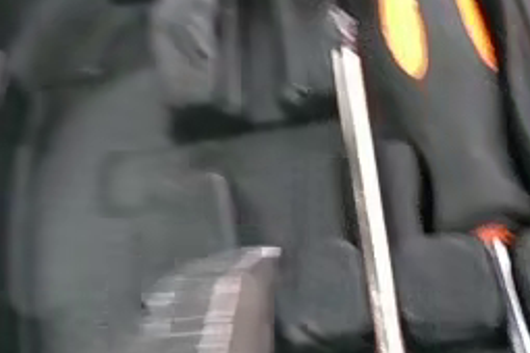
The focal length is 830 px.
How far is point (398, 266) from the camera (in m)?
0.153
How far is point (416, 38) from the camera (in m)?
0.179
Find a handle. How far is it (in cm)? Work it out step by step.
Location: (427, 48)
Edges: (380, 94), (496, 59)
Apparent size = sqrt((496 - 380)^2 + (94 - 59)^2) = 121 px
Real size ≈ 2.6 cm
Distance from the camera = focal length * real size / apparent size = 830 * 2.6 / 121 = 17.8 cm
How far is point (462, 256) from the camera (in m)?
0.151
